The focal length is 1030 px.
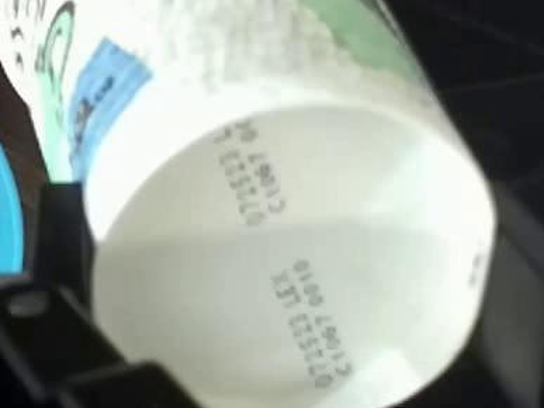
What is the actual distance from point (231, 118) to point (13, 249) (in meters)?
0.206

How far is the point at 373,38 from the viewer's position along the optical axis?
0.160 m

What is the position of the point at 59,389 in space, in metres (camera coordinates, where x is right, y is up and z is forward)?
(-0.021, -0.018, 0.100)

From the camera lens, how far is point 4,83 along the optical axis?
364mm

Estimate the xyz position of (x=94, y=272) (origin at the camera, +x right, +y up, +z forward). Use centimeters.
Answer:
(-2.6, -1.0, 14.8)

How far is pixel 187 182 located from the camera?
5.75 inches

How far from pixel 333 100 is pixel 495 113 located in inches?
61.88

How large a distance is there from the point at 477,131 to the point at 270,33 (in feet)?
5.139

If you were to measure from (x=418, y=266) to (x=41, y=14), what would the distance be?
8.8 cm

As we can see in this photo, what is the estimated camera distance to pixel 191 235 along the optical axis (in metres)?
0.153

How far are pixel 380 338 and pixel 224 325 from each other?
2.4 cm

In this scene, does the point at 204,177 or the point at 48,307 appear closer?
the point at 48,307

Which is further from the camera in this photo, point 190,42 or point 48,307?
point 190,42

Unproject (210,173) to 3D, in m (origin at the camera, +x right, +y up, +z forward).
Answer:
(-0.009, 0.004, 0.147)

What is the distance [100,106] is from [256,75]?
28 mm

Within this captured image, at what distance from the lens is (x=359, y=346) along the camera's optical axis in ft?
0.547

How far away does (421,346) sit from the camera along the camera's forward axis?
0.543 ft

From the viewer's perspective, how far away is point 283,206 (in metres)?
0.155

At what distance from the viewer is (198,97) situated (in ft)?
0.472

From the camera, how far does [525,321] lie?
151 millimetres
